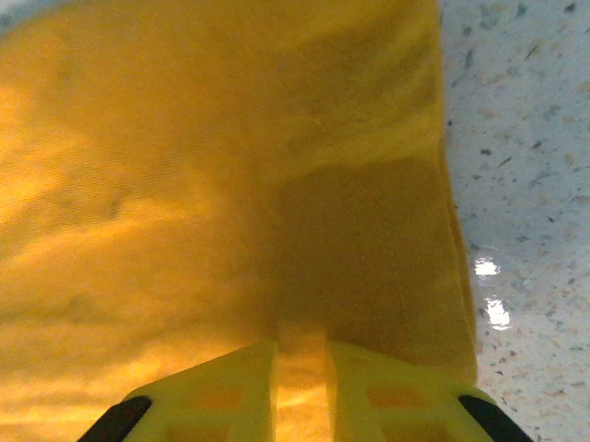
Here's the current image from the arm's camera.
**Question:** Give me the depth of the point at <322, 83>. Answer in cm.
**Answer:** 8.2 centimeters

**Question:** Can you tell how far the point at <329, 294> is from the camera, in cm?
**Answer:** 9.9 centimeters

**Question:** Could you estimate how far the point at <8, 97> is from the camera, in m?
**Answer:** 0.092 meters

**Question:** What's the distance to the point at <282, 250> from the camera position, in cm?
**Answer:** 9.7 centimeters

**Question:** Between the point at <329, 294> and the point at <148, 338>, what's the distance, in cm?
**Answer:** 5.9 centimeters

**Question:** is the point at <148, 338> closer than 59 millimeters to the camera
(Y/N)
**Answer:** N

